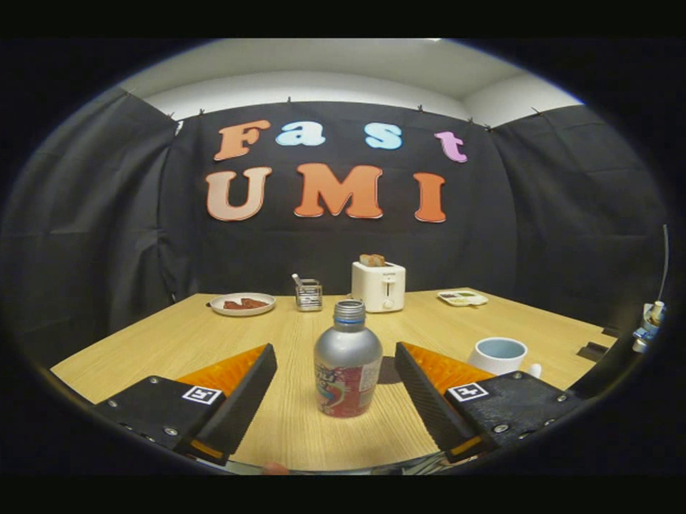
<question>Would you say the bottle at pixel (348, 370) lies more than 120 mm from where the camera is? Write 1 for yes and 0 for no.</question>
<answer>1</answer>
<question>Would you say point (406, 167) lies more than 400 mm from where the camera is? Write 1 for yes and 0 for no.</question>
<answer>1</answer>
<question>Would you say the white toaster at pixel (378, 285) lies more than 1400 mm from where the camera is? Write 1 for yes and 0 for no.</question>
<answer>0</answer>
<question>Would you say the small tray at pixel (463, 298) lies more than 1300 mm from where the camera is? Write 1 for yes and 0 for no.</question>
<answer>0</answer>
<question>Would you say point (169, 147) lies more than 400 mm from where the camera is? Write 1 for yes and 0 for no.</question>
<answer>1</answer>
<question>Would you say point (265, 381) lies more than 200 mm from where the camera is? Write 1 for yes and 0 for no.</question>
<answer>0</answer>
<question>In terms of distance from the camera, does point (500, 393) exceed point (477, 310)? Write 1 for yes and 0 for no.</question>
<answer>0</answer>
